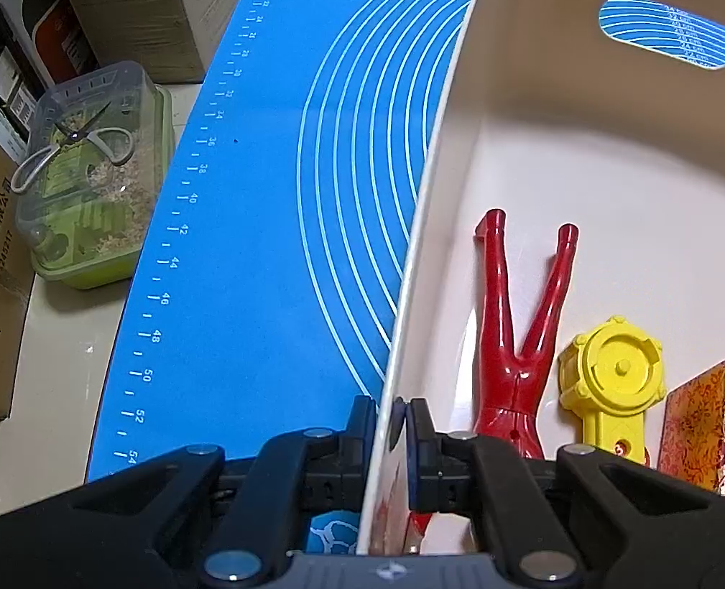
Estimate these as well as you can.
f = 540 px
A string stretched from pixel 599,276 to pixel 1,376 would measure 811mm.
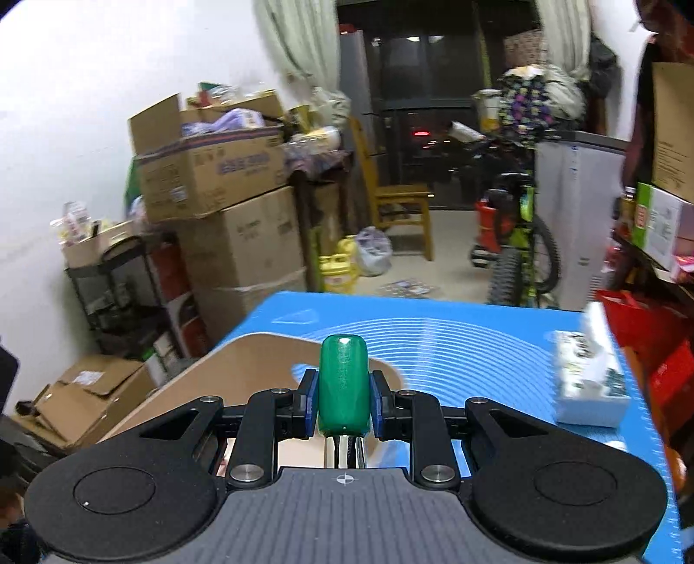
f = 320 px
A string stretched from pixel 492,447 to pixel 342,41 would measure 2461mm.
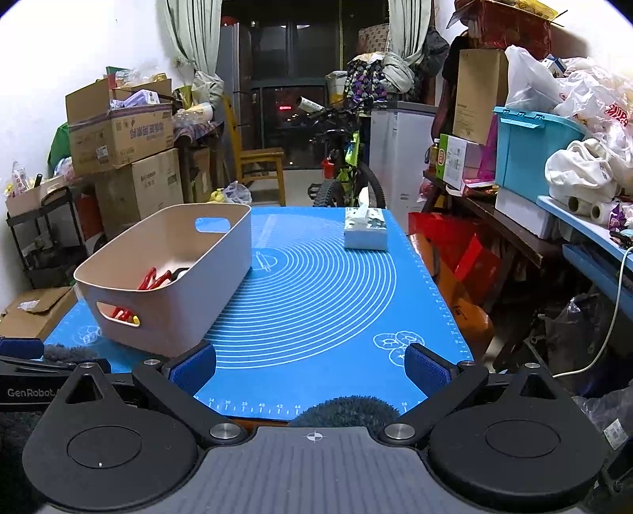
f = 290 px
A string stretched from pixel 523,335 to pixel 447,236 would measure 574mm.
